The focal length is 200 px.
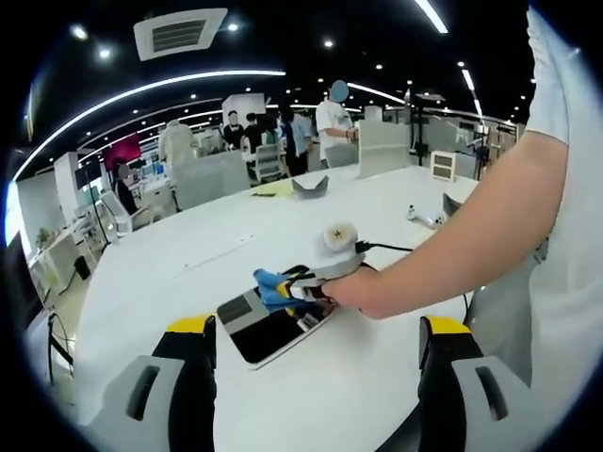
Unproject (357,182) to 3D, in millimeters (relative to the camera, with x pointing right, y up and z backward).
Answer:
(259, 288, -1142)

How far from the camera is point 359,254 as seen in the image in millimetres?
291

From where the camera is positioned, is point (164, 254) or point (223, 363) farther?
point (164, 254)

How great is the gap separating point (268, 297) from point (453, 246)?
328mm

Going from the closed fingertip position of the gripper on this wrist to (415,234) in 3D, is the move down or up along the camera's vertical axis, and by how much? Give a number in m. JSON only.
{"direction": "up", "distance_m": 0.038}

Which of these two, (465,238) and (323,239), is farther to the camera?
(323,239)

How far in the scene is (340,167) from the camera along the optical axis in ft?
5.144

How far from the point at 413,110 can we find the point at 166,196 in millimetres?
3214

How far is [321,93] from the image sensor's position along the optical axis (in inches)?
204.24

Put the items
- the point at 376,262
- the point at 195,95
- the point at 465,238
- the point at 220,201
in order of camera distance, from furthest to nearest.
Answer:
the point at 195,95 → the point at 220,201 → the point at 376,262 → the point at 465,238

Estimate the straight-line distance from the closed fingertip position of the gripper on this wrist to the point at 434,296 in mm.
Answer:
142

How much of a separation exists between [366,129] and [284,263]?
995mm

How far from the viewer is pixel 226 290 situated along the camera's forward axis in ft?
1.350

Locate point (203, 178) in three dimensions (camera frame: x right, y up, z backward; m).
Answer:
(-0.651, 0.312, -1.033)

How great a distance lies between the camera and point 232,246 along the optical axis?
0.582 m

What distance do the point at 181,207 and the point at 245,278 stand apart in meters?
0.813

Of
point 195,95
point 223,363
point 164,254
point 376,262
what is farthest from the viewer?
point 195,95

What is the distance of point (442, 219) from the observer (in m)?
0.598

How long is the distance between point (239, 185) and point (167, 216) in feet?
5.586

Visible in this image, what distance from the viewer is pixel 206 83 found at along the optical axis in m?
3.459

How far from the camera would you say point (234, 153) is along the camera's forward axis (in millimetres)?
1146

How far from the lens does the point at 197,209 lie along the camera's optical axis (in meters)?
0.931

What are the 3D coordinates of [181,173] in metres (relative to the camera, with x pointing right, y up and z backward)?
(-0.762, 0.330, -0.937)

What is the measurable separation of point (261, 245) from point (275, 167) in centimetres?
290.5

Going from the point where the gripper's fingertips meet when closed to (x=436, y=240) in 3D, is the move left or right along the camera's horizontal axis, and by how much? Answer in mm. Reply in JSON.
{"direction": "right", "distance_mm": 128}

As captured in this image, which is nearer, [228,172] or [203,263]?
[203,263]

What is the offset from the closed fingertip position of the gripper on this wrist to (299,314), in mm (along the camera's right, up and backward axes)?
(-24, -103, -223)
